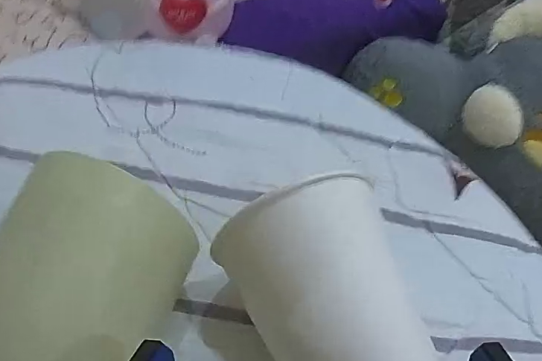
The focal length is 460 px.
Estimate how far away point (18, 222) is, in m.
0.14
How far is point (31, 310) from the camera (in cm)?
12.5
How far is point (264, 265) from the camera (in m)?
0.17
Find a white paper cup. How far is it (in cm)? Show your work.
Location: (308, 254)
Opposite edges: (260, 332), (399, 276)
Size in the image = √((399 - 260)² + (332 - 276)²) = 150 px
True size ≈ 5.7 cm
Depth = focal length × true size / size in the image = 460 × 5.7 / 150 = 17.5 cm
